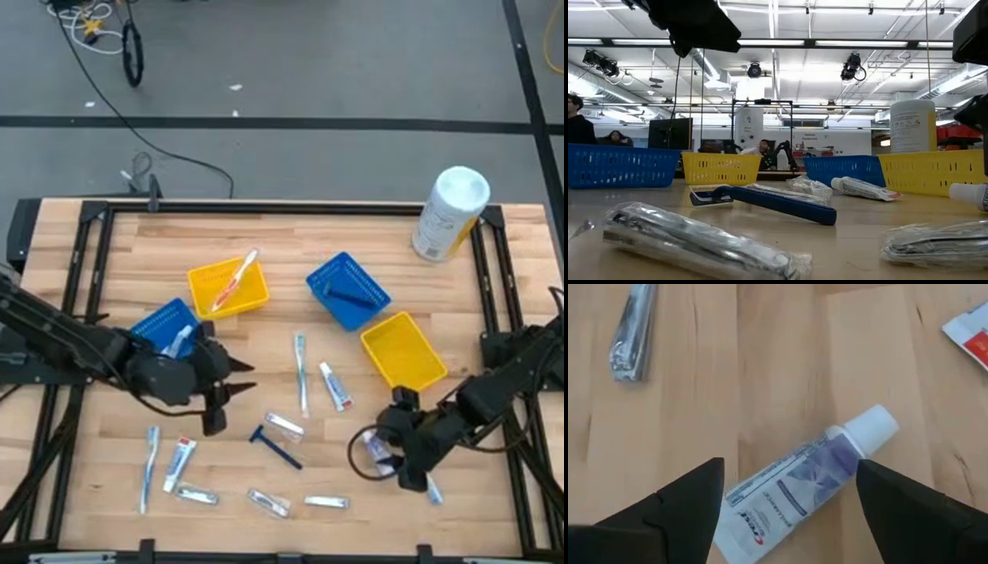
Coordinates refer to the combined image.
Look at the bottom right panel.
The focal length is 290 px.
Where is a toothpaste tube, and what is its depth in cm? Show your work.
Location: (800, 486)
Endpoints: (718, 547), (883, 406)
Span in the image = √((883 − 718)² + (547 − 406)²) = 217 px
Physical span ≈ 10.0 cm
Depth = focal length × physical span / span in the image = 290 × 10.0 / 217 = 13.4 cm
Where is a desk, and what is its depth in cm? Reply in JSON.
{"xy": [780, 356], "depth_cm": 15.7}
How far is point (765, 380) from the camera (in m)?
0.16
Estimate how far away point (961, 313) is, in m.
0.14
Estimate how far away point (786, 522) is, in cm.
12.7
